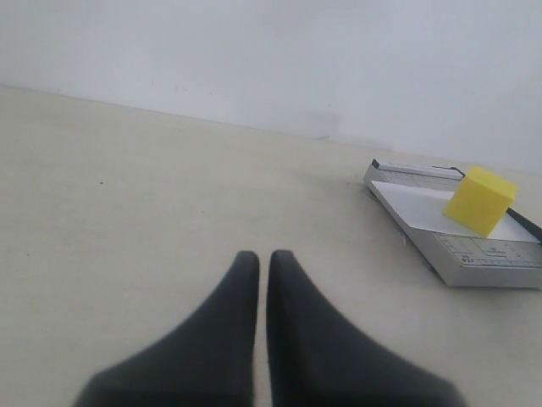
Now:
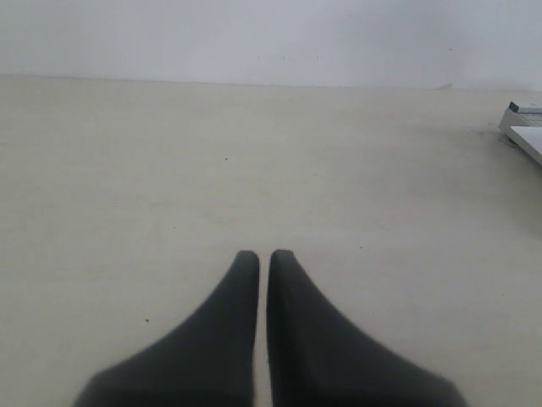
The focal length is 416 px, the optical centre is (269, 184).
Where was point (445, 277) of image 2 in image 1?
hidden
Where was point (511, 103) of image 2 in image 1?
[374, 159]
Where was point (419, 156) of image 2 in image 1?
[295, 199]
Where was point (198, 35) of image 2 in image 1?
[87, 52]
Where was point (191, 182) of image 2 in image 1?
[58, 207]
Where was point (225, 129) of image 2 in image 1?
[105, 153]
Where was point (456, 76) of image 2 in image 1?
[332, 130]
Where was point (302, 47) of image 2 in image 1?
[196, 82]
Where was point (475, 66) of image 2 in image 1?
[348, 124]
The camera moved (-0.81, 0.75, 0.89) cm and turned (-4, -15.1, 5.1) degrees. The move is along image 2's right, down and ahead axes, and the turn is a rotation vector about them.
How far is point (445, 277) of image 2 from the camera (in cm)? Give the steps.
In image 1: hidden, so can't triangulate
Depth ~ 35.7 cm
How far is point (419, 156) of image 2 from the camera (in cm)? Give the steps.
In image 1: (295, 199)
Lens distortion: small
Without the rotation = (295, 199) rotated by (4, 15.1, -5.1) degrees = (410, 162)
Parallax in x = 410 - 419 = -9 px, too small to triangulate
Depth ~ 52.3 cm
